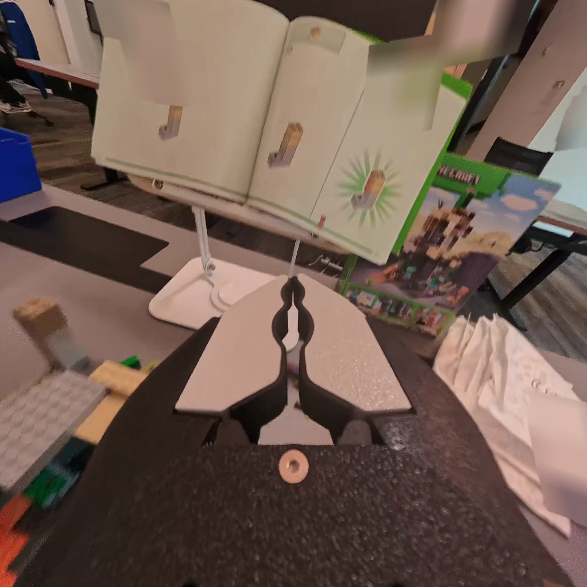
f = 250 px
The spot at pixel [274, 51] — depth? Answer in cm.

about 24.3 centimeters

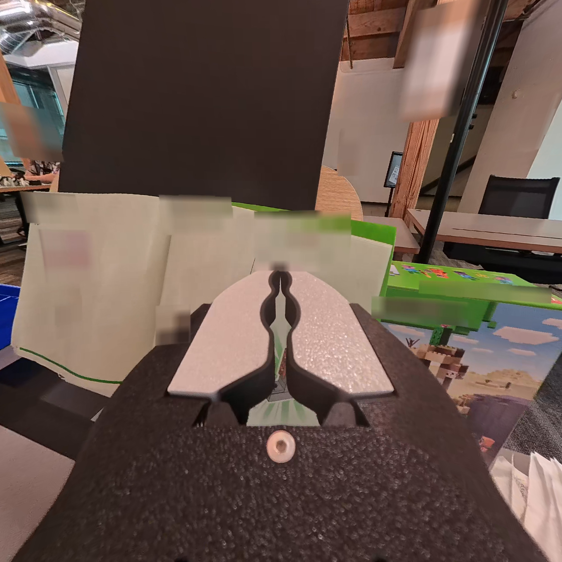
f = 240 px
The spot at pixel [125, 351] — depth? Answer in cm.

about 21.3 centimeters

